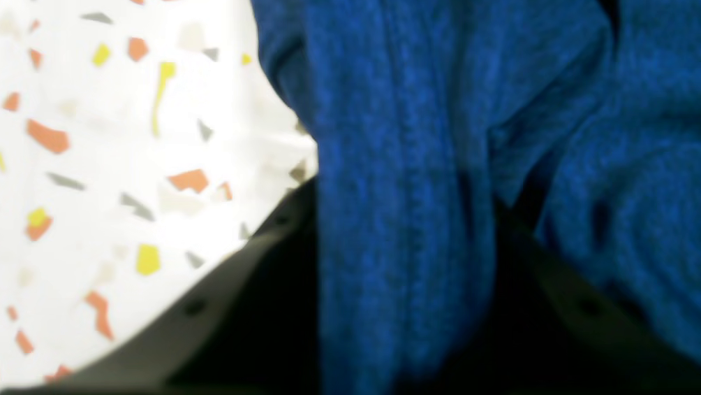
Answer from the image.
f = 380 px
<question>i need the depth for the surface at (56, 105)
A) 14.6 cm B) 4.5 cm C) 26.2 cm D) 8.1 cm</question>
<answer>A)</answer>
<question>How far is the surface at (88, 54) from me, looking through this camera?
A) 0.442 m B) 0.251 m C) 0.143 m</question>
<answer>C)</answer>
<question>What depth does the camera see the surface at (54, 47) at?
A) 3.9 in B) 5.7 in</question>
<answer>B)</answer>
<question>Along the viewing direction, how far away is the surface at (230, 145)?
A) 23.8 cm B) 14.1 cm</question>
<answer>B)</answer>
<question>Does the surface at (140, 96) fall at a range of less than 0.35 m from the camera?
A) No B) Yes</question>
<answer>B)</answer>
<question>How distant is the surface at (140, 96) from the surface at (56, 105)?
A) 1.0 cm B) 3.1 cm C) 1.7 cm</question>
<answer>B)</answer>
